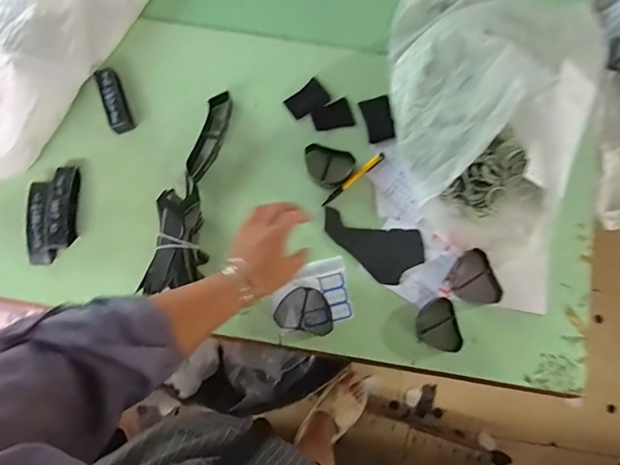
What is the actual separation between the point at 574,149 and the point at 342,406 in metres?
0.88

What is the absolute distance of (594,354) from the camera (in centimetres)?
143.3

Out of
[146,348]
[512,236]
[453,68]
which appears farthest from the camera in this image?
[512,236]

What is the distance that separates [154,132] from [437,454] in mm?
1140

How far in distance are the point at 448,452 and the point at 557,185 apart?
0.89m

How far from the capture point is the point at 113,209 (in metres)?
0.70

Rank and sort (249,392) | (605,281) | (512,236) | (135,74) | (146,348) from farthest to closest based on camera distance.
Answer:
(605,281), (249,392), (135,74), (512,236), (146,348)

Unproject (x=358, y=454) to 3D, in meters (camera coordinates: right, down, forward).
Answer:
(0.142, 0.645, 1.222)

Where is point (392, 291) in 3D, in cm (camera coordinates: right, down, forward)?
(13.4, 9.5, 67.2)

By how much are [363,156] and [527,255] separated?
0.31 meters

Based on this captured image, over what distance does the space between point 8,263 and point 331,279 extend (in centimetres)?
53.2

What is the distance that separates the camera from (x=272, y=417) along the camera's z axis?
122.2 cm

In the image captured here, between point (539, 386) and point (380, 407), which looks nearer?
point (539, 386)

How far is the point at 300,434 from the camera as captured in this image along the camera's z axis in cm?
119.3

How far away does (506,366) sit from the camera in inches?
25.28

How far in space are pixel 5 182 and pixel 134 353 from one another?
51.9cm

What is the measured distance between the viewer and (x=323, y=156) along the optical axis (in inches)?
27.36

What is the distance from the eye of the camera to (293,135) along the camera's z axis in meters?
0.71

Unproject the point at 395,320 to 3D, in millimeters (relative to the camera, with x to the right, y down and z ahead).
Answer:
(137, 140, 665)

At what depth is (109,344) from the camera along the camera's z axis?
14.17 inches

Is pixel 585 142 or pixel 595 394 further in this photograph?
pixel 595 394

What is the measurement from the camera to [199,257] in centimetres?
66.6

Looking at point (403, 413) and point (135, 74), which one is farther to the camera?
point (403, 413)
